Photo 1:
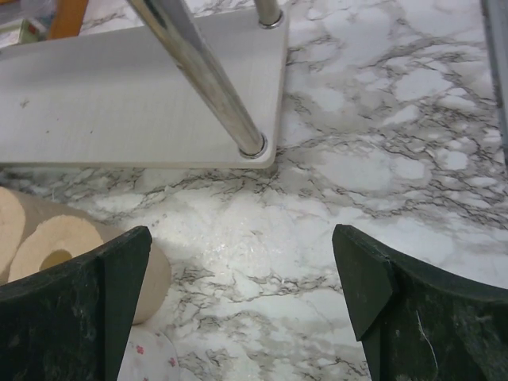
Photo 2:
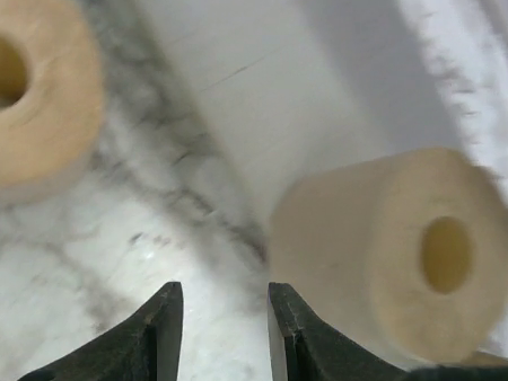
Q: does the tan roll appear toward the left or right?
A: right
